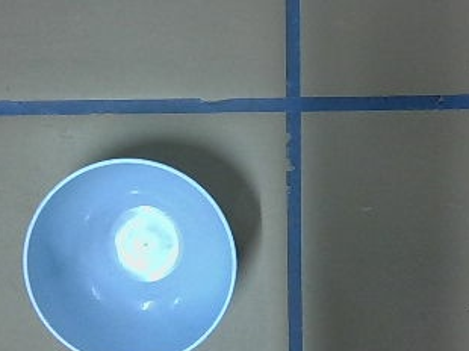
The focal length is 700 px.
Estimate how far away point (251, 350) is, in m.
0.51
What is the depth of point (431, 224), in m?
0.49
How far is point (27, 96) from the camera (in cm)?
48.9
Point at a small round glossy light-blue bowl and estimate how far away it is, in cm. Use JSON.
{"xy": [129, 247], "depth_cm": 49.3}
